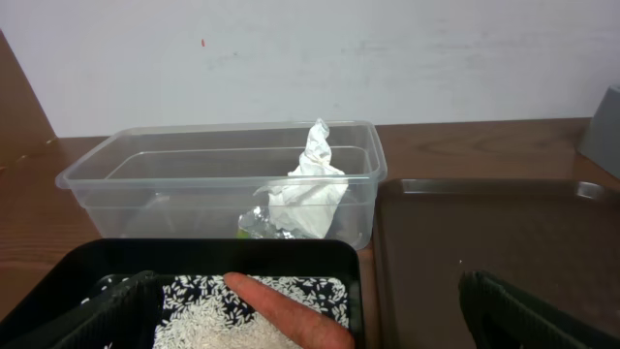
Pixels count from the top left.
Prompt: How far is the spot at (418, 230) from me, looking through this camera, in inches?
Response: approx. 14.0 inches

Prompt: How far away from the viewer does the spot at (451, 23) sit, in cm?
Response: approx. 52.4 centimeters

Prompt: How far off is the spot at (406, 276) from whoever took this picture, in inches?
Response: approx. 11.8 inches

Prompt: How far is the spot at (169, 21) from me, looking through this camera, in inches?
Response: approx. 21.1 inches

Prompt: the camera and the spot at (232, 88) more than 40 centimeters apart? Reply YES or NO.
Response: YES

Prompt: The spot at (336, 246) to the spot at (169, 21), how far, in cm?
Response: approx. 49.1 centimeters

